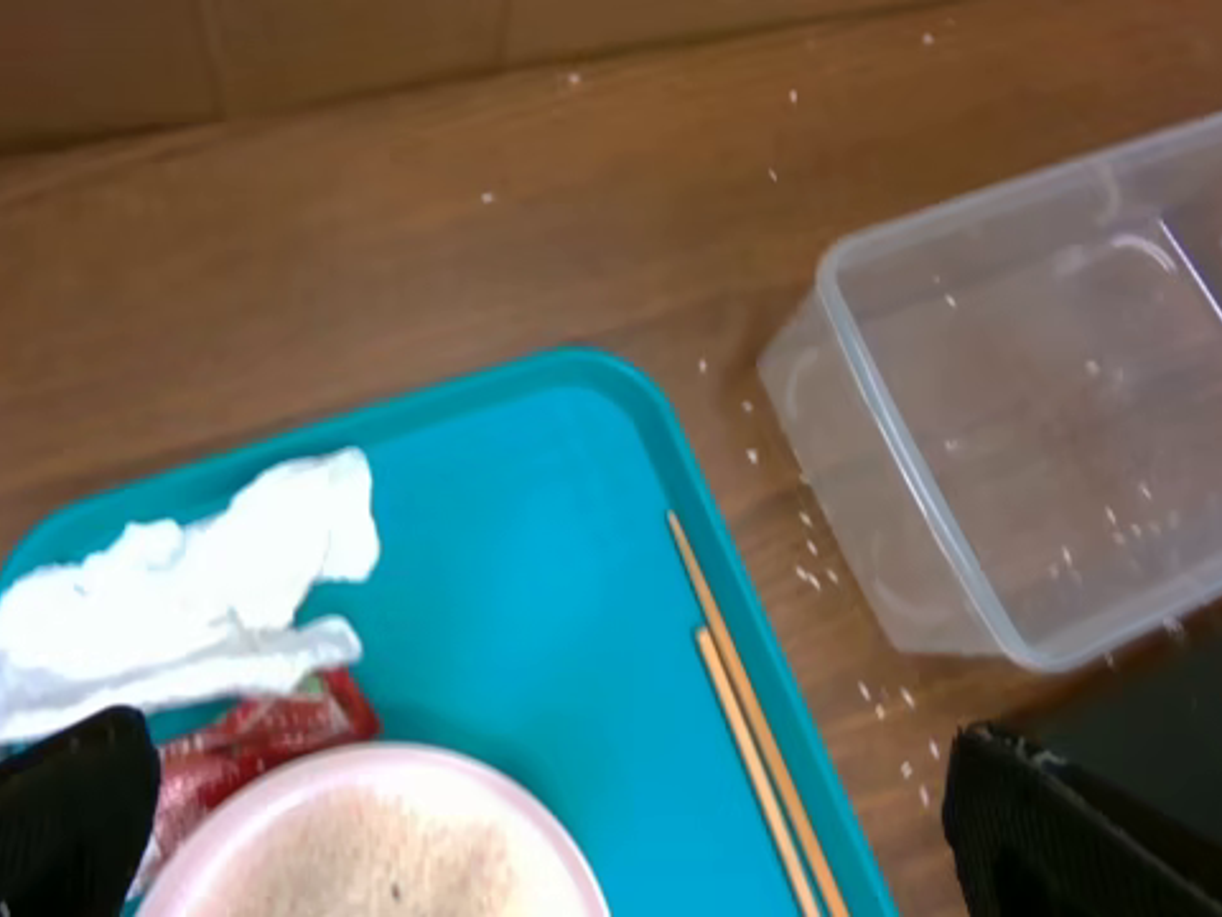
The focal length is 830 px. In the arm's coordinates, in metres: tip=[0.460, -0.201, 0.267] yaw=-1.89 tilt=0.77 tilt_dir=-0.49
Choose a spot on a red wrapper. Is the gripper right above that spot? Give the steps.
Red wrapper: pixel (273, 729)
Where the gripper would land: (440, 723)
Offset right in the image ≈ -0.065 m
Offset up in the image ≈ -0.004 m
Image right, in the arm's axes = (cos(yaw), sin(yaw)) = (cos(-1.89), sin(-1.89)) = (-0.314, -0.949)
Image up, in the arm's axes = (-sin(yaw), cos(yaw)) = (0.949, -0.314)
Move = offset right × image right + offset up × image up = -0.065 × (-0.314, -0.949) + (-0.004) × (0.949, -0.314) = (0.017, 0.063) m
Target = tip + move = (0.460, -0.201) + (0.017, 0.063) = (0.477, -0.138) m
Distance to move = √(0.017² + 0.063²) = 0.065 m
Lined up (within 0.02 m)? 0.065 ≥ 0.02, so no
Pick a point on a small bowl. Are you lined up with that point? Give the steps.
Small bowl: pixel (403, 767)
Where the gripper would land: (440, 723)
Offset right in the image ≈ -0.014 m
Offset up in the image ≈ -0.017 m
Image right, in the arm's axes = (cos(yaw), sin(yaw)) = (cos(-1.89), sin(-1.89)) = (-0.314, -0.949)
Image up, in the arm's axes = (-sin(yaw), cos(yaw)) = (0.949, -0.314)
Move = offset right × image right + offset up × image up = -0.014 × (-0.314, -0.949) + (-0.017) × (0.949, -0.314) = (-0.012, 0.019) m
Target = tip + move = (0.460, -0.201) + (-0.012, 0.019) = (0.448, -0.182) m
Distance to move = √((-0.012)² + 0.019²) = 0.022 m
Lined up (within 0.02 m)? 0.022 ≥ 0.02, so no
